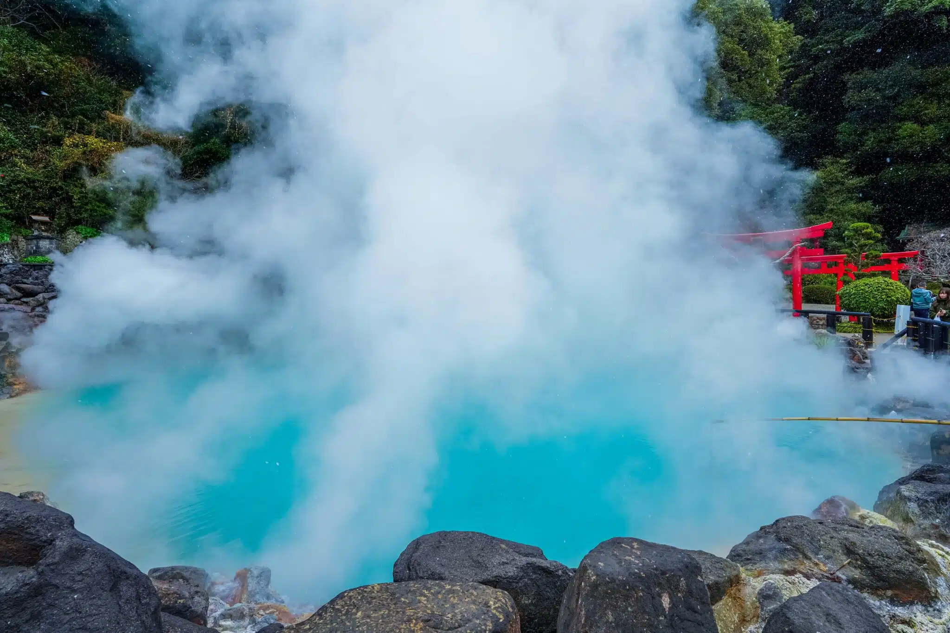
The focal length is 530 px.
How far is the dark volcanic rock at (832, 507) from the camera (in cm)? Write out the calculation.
Edge pixels: (813, 510), (859, 510)
Actual size ≈ 26.6 cm
Size in pixels = 859 - 813 = 46 px
Depth = focal length · actual size / size in pixels = 530 · 26.6 / 46 = 306.5 cm
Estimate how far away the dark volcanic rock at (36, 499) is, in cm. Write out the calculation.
Edge pixels: (17, 495), (53, 504)
Actual size ≈ 21.9 cm
Size in pixels = √((53 - 17)² + (504 - 495)²) = 37 px
Depth = focal length · actual size / size in pixels = 530 · 21.9 / 37 = 313.7 cm
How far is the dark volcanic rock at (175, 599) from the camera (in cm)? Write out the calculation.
Edge pixels: (147, 574), (208, 575)
Actual size ≈ 25.3 cm
Size in pixels = √((208 - 147)² + (575 - 574)²) = 61 px
Depth = focal length · actual size / size in pixels = 530 · 25.3 / 61 = 219.8 cm
